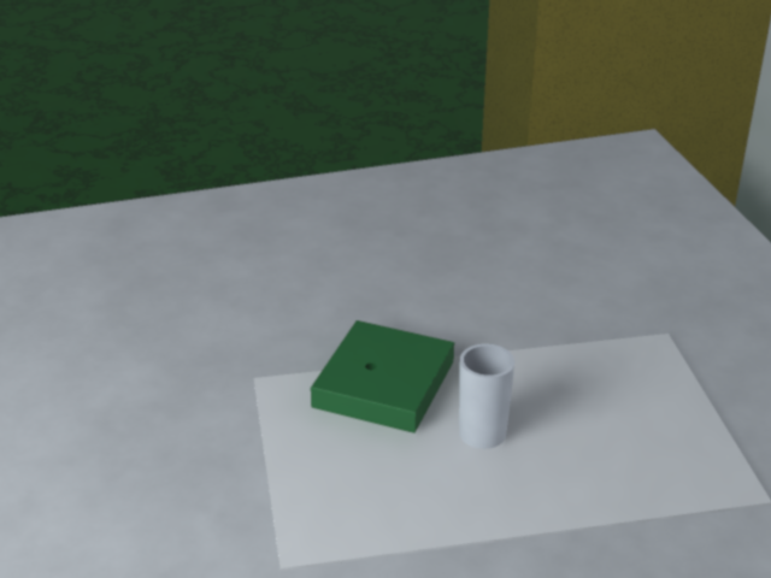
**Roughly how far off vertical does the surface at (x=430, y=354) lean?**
90 degrees

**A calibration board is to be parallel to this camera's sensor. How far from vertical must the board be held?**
34 degrees

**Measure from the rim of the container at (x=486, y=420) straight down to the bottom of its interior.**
0.068 meters

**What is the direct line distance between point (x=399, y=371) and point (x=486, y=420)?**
0.097 meters

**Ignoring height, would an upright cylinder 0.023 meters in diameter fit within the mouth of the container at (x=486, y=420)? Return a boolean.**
true

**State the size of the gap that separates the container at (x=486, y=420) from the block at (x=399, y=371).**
0.031 meters

